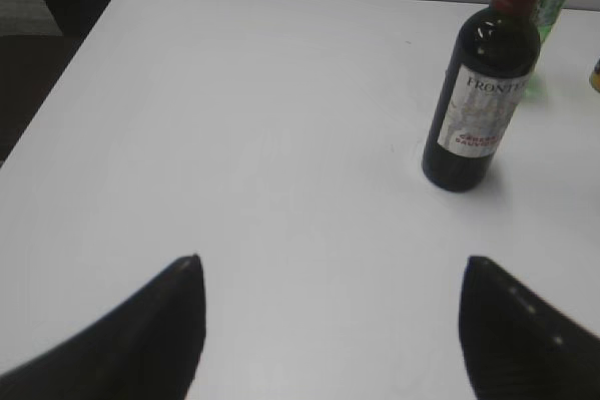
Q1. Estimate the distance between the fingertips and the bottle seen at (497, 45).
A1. 10.8 in

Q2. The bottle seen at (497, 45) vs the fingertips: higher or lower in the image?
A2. higher

